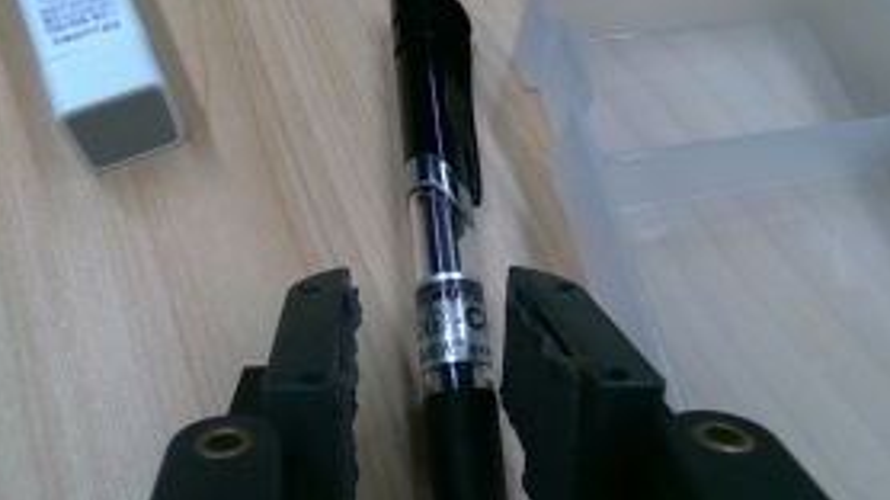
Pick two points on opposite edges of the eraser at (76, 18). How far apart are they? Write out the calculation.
Physical span ≈ 1.8 cm
Opposite edges: (29, 35), (128, 1)
Apparent span = sqrt((128 - 29)^2 + (35 - 1)^2) = 105 px
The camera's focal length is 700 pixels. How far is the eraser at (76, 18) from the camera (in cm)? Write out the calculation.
Depth = focal length * physical span / apparent span = 700 * 1.8 / 105 = 12.0 cm
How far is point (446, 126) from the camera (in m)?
0.12
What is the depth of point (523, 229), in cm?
13.1
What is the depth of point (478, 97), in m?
0.14
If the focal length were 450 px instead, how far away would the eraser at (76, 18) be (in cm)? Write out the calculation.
Depth = focal length * physical span / apparent span = 450 * 1.8 / 105 = 7.7 cm
